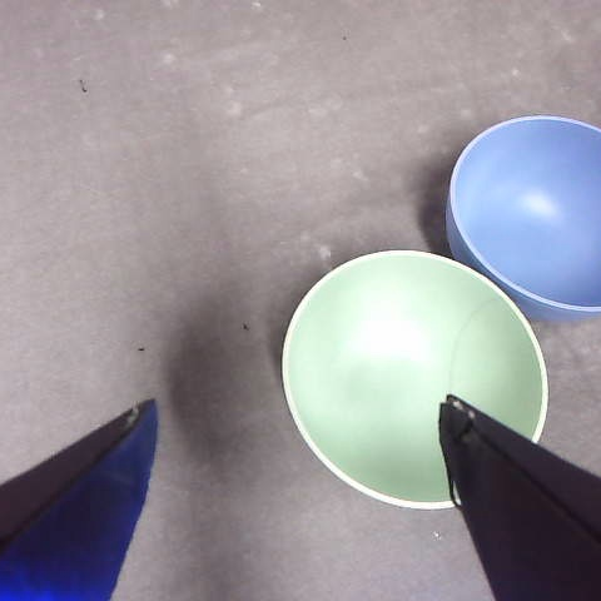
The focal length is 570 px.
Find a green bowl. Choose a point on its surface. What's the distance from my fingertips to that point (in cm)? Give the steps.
Where the fingertips would meet: at (299, 416), depth ≈ 13.3 cm
Green bowl: at (400, 328), depth ≈ 39.5 cm
Ahead = object depth - fingertip depth = 39.5 - 13.3 = 26.2 cm
Right of the fingertips ≈ 7.0 cm
Down from the fingertips ≈ -0.8 cm
Distance = √(ahead² + right² + down²) = √(26.2² + 7.0² + (-0.8)²) = 27.1 cm
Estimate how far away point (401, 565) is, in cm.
35.3
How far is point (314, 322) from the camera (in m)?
0.35
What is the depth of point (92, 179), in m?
0.47
